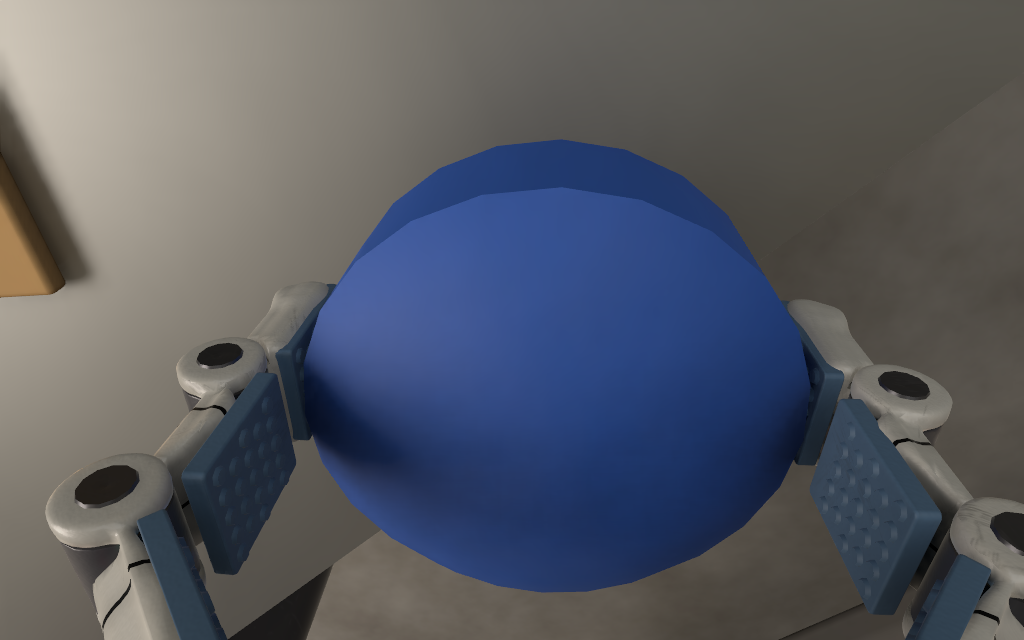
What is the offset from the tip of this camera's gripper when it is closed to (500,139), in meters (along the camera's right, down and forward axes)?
(-0.012, -0.055, 0.033)

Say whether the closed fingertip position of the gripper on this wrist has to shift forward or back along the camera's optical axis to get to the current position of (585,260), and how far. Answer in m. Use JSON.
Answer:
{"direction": "back", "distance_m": 0.043}

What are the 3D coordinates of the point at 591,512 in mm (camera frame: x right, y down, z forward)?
(13, 32, 105)

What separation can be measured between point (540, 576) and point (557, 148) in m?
0.08

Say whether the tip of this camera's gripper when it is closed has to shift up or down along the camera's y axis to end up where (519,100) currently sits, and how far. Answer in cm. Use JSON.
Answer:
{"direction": "up", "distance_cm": 6.4}

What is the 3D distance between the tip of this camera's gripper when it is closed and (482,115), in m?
0.07

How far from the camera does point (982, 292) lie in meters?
1.00

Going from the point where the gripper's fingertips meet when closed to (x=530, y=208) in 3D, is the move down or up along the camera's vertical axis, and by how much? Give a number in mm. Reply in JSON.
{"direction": "up", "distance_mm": 23}

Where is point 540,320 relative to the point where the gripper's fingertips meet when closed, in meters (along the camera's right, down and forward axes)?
(-0.004, -0.006, -0.043)

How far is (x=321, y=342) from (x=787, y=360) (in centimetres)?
8.1

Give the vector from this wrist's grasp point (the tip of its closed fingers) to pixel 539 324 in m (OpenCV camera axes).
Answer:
(-0.004, -0.005, -0.043)

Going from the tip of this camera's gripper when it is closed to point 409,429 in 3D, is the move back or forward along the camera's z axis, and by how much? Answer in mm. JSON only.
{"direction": "back", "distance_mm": 34}

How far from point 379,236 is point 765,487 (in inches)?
3.38

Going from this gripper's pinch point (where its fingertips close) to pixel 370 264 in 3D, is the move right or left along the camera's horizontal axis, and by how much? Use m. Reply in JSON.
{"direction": "left", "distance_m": 0.032}

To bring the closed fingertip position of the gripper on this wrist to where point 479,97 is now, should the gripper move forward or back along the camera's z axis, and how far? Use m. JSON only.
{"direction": "forward", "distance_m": 0.028}

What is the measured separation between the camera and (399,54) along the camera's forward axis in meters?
0.16

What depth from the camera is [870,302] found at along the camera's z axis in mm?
1026

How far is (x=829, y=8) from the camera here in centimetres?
15.2

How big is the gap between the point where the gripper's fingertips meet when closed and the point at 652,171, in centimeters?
4.4

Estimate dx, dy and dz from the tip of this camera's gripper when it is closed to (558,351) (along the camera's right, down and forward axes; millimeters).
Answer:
(-2, -1, -43)
